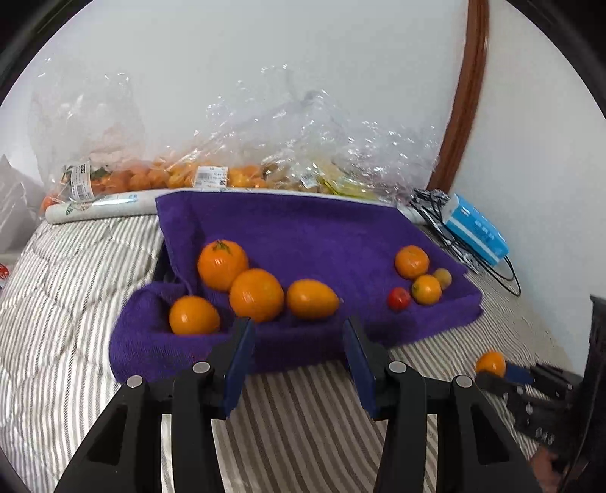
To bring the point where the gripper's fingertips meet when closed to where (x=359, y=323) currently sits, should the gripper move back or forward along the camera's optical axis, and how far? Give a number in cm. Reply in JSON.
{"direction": "back", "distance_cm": 2.3}

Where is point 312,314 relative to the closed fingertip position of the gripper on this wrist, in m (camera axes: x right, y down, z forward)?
(0.010, 0.005, 0.046)

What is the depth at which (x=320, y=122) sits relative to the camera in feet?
1.199

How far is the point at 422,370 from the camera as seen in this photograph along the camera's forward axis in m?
0.172

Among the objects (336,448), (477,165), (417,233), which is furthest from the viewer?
(477,165)

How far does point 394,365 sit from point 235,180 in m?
0.325

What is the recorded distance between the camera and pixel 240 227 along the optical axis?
27.2 cm

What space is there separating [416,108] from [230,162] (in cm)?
49.6

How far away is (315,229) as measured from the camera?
305 millimetres

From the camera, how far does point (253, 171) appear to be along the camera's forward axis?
348mm

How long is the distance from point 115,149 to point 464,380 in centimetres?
43.9

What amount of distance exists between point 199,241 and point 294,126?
27.6 cm

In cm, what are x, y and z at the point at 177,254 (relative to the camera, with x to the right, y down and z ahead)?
(-10.4, -0.7, 18.0)

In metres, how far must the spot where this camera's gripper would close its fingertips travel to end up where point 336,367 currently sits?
0.063

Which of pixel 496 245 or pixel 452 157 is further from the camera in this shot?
pixel 452 157

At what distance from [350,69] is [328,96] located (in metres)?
0.085

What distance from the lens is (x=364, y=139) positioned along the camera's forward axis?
1.251 feet

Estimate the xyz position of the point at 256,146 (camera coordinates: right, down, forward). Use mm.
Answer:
(-71, -194, 349)

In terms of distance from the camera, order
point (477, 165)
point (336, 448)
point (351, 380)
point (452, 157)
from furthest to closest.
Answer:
point (452, 157) > point (477, 165) > point (351, 380) > point (336, 448)

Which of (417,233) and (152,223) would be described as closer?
(152,223)

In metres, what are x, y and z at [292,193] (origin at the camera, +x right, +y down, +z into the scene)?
(-0.010, -0.096, 0.313)

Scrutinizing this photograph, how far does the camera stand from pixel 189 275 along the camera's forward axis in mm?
175

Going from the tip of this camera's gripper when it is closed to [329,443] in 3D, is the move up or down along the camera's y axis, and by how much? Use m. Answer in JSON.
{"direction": "down", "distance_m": 0.082}

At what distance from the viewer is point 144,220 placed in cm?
25.5

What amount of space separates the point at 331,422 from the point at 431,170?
2.437 ft

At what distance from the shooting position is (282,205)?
0.298 metres

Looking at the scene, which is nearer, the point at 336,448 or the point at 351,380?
the point at 336,448
